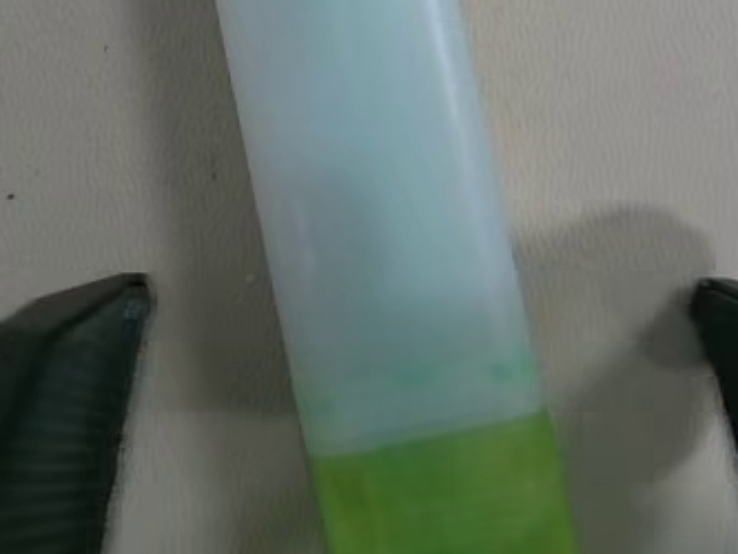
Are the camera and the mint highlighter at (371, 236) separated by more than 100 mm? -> nope
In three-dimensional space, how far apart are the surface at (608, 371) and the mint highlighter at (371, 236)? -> approximately 34 mm
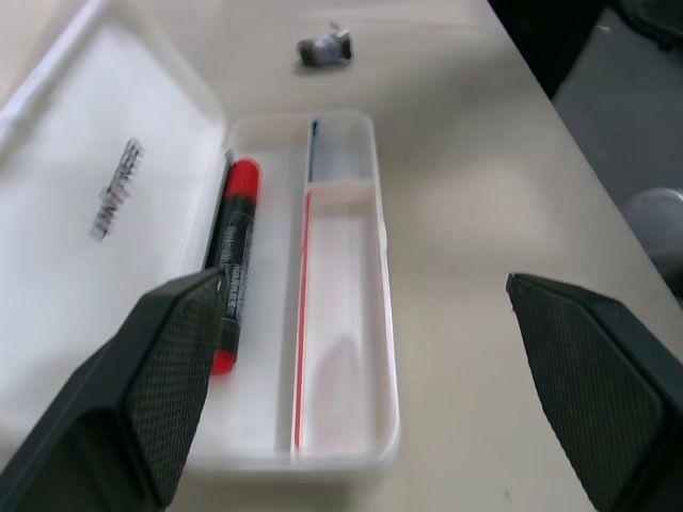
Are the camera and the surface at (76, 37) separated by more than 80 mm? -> yep
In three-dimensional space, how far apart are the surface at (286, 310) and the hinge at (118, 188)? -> approximately 80 mm
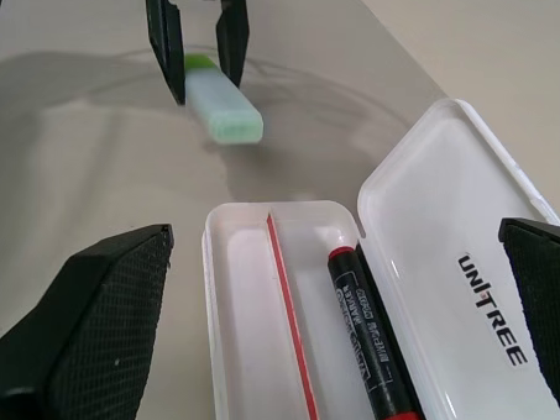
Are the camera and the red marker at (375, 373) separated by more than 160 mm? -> yep
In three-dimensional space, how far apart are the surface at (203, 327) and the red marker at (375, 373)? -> approximately 86 mm
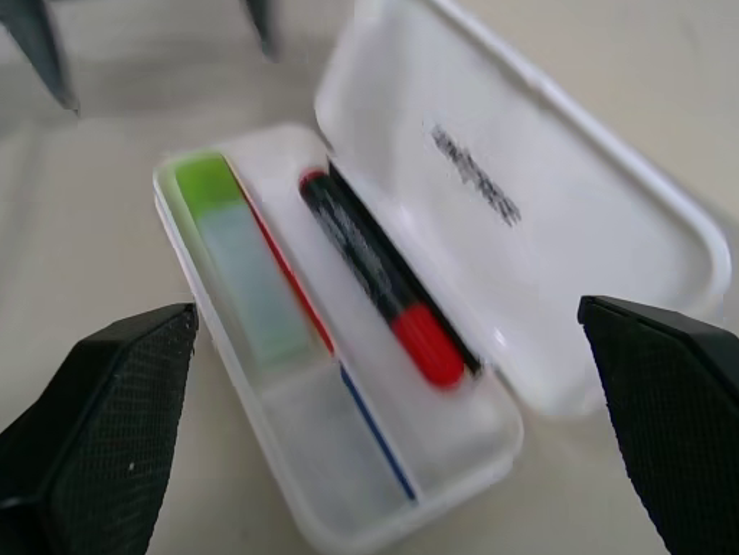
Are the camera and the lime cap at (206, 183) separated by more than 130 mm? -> yep
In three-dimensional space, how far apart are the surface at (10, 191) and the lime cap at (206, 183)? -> approximately 103 mm
